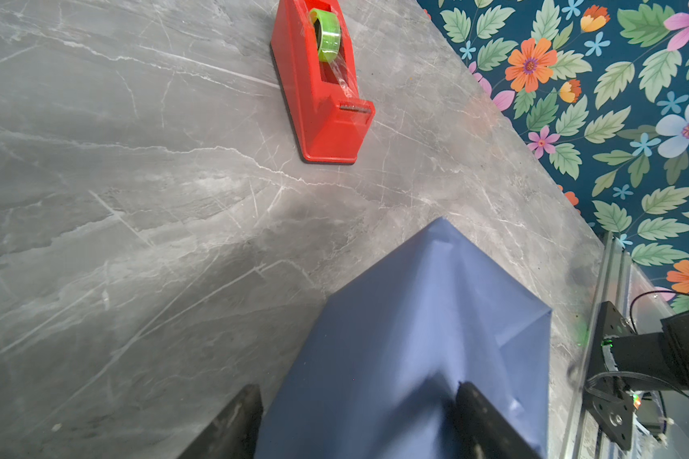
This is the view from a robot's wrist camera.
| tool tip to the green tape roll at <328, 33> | 27.8 cm. |
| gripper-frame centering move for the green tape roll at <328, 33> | Left: 2.5 cm / up: 13.6 cm. |
